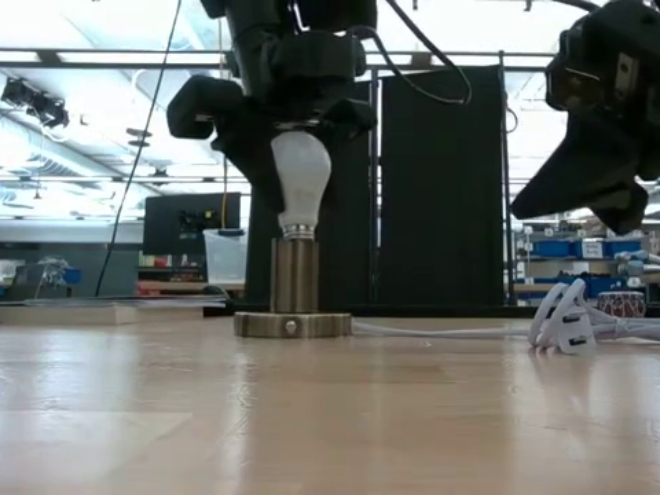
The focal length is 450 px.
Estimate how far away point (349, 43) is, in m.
0.349
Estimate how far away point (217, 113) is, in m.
0.347
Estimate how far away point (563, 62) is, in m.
0.319
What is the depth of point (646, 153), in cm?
31.1
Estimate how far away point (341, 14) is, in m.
0.395
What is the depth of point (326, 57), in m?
0.334
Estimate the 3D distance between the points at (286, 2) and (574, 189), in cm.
29.4
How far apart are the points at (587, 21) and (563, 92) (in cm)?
10.6
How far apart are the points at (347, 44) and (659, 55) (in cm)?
21.4
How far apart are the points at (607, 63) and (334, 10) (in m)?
0.225
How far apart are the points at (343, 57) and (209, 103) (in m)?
0.107
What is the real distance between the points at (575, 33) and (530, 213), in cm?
12.5
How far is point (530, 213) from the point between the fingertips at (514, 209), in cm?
1.0
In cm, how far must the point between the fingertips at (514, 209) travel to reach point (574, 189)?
4.0
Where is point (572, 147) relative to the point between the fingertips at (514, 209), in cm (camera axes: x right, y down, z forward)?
3.4, -4.0, -1.3
